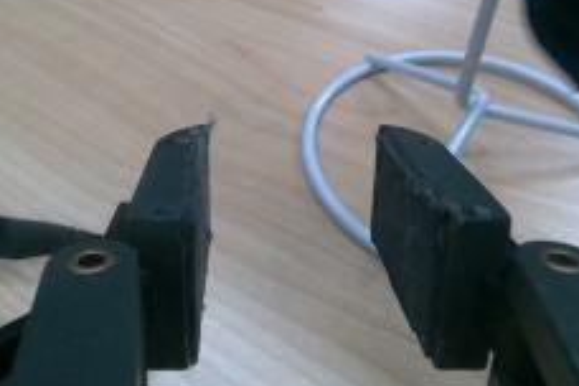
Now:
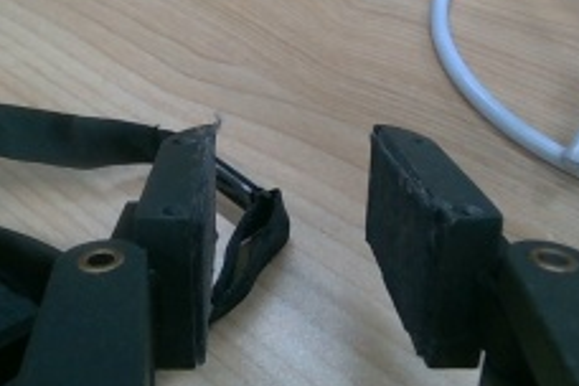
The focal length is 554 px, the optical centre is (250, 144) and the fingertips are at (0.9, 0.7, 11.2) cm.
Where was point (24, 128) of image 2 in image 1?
out of view
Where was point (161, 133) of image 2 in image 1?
[75, 232]
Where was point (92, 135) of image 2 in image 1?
[23, 235]
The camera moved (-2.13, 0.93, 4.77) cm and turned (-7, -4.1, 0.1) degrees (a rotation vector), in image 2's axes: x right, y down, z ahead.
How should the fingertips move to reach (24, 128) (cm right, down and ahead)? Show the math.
Same point in image 1: out of view, so can't triangulate
Depth ≈ 14.4 cm
Right of the camera = (x − centre x) × depth ÷ focal length = (24 − 250) × 14.4 ÷ 554 = -5.9 cm
Down from the camera = (y − centre y) × depth ÷ focal length = (128 − 144) × 14.4 ÷ 554 = -0.4 cm
Offset = (right, down, depth) − fingertips = (-5.9, -0.4, 14.4) − (0.9, 0.7, 11.2) = (-6.8, -1.1, 3.2) cm
Between the fingers? no
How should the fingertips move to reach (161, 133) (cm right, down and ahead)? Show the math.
Same point in image 1: (75, 232)
Lens distortion: small
Without the rotation = (75, 232) rotated by (7, 4.1, -0.1) degrees = (120, 163)
Parallax in x = 120 − 161 = -41 px
Pixels from centre = 120 − 250 = -130 px
Depth = (focal length × move right − pixels from centre × move ahead) ÷ parallax = (554 × (-2.13) − (-130) × 4.77) ÷ (-41) = (-1180.02 − (-620.1)) ÷ (-41) = -559.92 ÷ (-41) = 13.7 cm
Right of the camera = (x − centre x) × depth ÷ focal length = (161 − 250) × 13.7 ÷ 554 = -2.2 cm
Down from the camera = (y − centre y) × depth ÷ focal length = (133 − 144) × 13.7 ÷ 554 = -0.3 cm
Offset = (right, down, depth) − fingertips = (-2.2, -0.3, 13.7) − (0.9, 0.7, 11.2) = (-3.1, -1.0, 2.5) cm
Between the fingers? no
